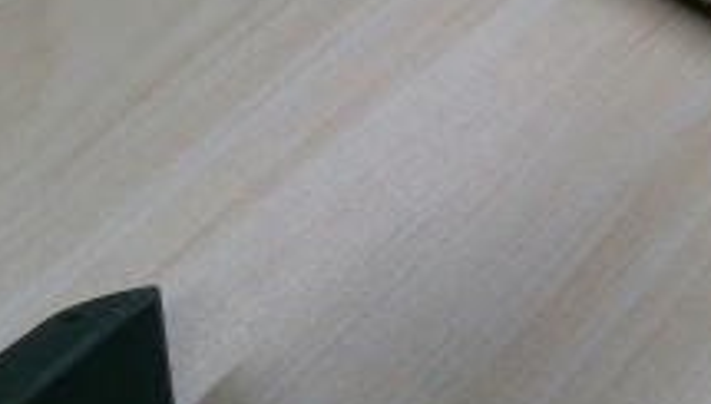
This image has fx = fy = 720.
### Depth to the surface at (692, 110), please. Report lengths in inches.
approx. 4.6in

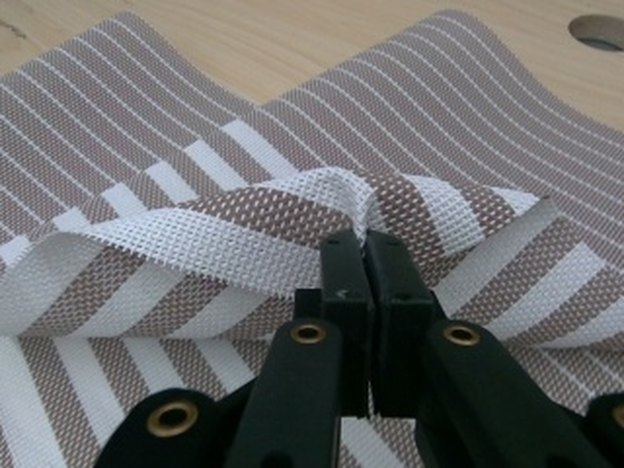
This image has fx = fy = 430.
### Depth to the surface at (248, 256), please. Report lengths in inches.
approx. 4.5in

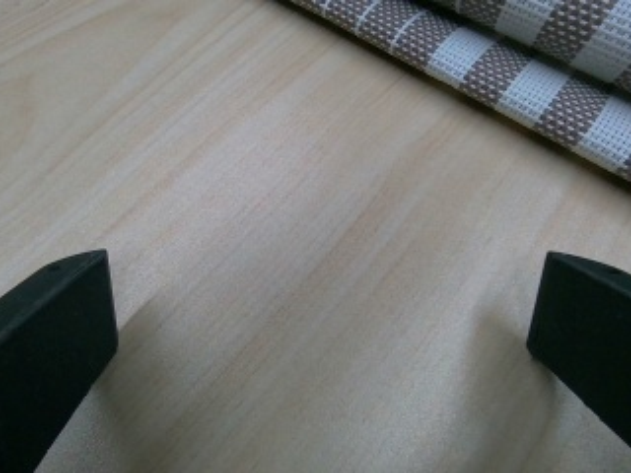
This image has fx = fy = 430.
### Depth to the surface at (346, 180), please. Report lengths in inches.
approx. 4.7in

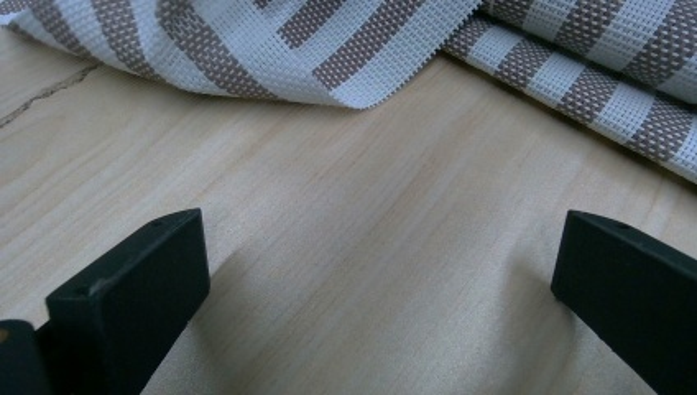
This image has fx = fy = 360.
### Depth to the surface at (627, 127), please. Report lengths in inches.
approx. 4.3in

